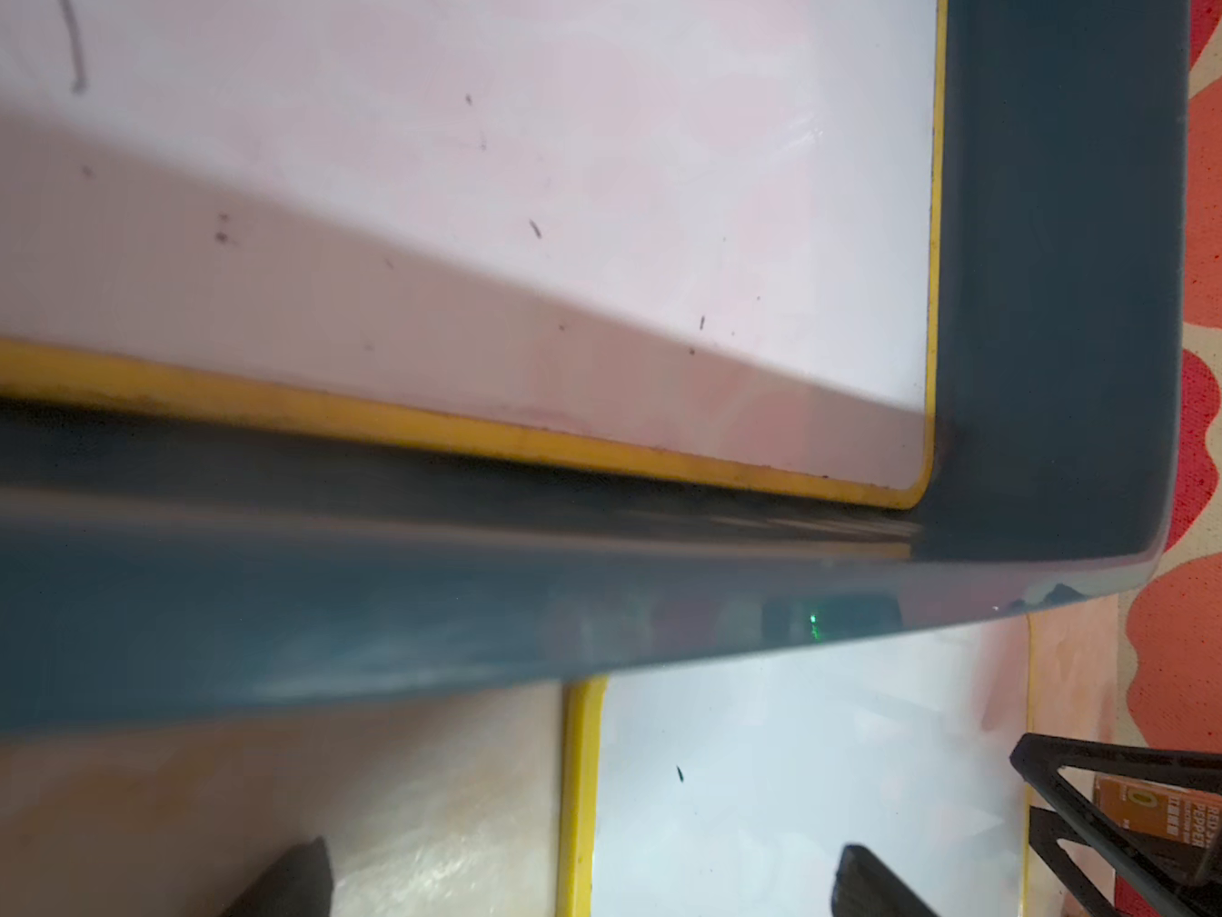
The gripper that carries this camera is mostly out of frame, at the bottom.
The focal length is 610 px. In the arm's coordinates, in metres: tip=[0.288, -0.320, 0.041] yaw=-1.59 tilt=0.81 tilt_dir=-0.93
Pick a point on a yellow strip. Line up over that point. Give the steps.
Yellow strip: pixel (583, 701)
Going straight down, the gripper lands at: (500, 813)
Error right in the image ≈ 0.020 m
Error up in the image ≈ 0.016 m
Image right, in the arm's axes = (cos(yaw), sin(yaw)) = (cos(-1.59), sin(-1.59)) = (-0.019, -1.000)
Image up, in the arm's axes = (-sin(yaw), cos(yaw)) = (1.000, -0.019)
Move = error right × image right + error up × image up = 0.020 × (-0.019, -1.000) + 0.016 × (1.000, -0.019) = (0.016, -0.020) m
New position = tip + move = (0.288, -0.320) + (0.016, -0.020) = (0.304, -0.340) m
Length of the move = √(0.016² + (-0.020)²) = 0.026 m
Already lined up (within 0.02 m)? 0.026 ≥ 0.02, so no
